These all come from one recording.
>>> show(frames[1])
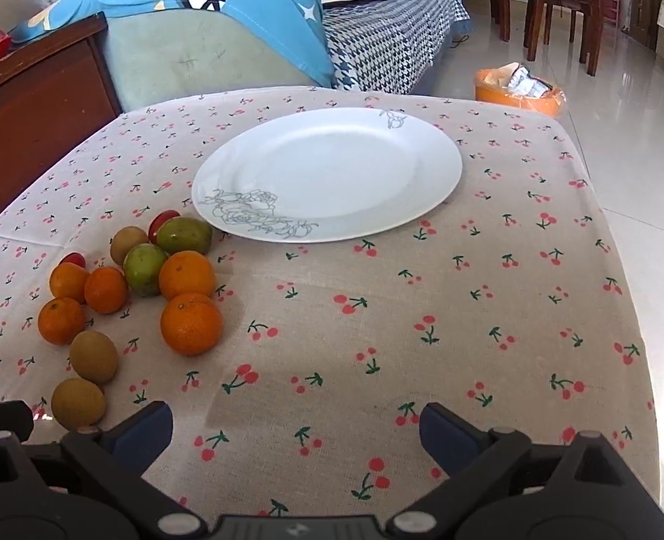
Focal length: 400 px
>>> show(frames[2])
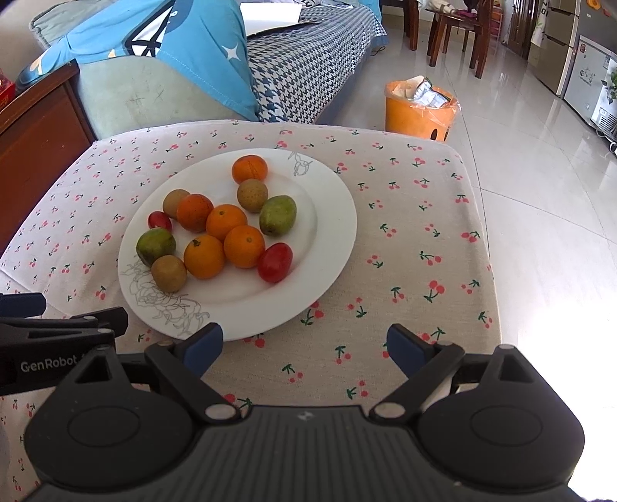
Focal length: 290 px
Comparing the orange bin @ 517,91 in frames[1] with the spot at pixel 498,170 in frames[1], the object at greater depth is the orange bin @ 517,91 in frames[1].
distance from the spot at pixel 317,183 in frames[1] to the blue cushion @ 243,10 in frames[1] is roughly ten inches
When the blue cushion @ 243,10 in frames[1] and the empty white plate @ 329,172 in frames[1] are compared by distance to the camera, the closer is the empty white plate.
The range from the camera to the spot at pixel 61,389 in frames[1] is six inches.
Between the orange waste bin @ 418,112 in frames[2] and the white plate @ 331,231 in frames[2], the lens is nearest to the white plate.
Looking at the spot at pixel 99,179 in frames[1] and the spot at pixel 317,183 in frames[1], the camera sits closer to the spot at pixel 317,183 in frames[1].
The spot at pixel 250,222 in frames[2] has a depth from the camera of nine inches.
